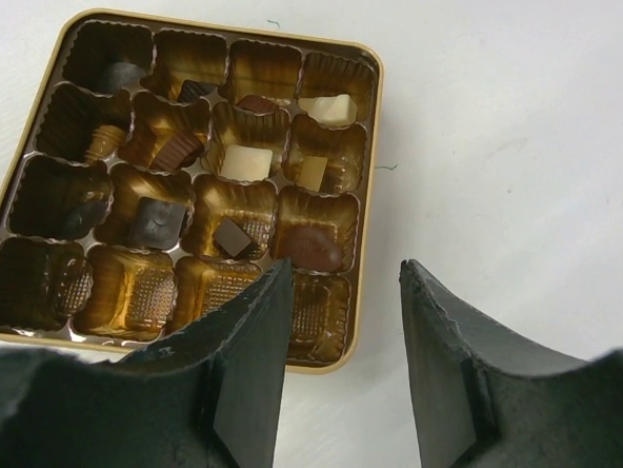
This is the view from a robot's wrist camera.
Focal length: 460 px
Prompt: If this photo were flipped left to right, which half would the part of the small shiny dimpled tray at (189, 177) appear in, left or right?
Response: right

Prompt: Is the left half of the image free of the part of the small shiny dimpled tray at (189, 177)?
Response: no

